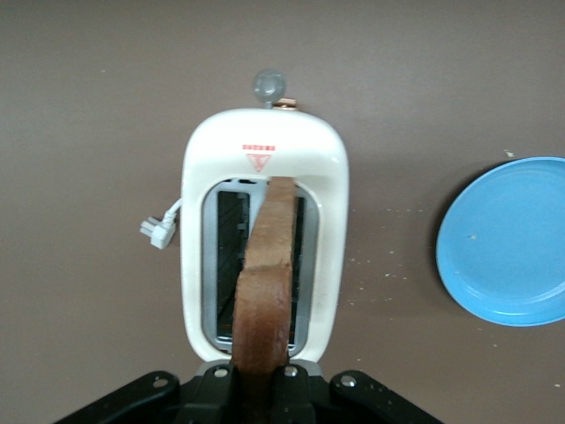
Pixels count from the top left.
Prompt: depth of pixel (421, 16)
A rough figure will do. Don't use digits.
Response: thirty-five centimetres

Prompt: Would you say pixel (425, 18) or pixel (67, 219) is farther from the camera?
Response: pixel (67, 219)

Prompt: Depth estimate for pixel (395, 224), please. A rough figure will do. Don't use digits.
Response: forty-one centimetres

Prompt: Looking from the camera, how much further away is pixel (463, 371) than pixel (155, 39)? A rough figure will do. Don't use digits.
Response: seven centimetres

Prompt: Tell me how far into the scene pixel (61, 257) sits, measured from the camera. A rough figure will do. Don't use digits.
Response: forty-six centimetres

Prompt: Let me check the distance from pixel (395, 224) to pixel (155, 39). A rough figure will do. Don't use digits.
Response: thirty-five centimetres

